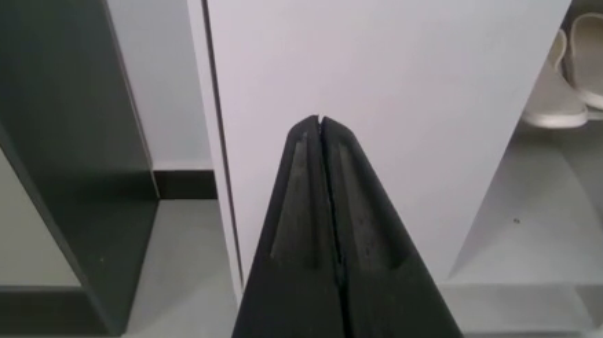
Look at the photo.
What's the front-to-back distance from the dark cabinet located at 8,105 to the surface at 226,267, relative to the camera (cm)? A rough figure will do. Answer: 35 cm
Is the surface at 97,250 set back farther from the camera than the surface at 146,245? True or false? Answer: False
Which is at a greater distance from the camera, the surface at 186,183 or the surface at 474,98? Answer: The surface at 186,183
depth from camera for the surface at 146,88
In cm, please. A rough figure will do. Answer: 64 cm
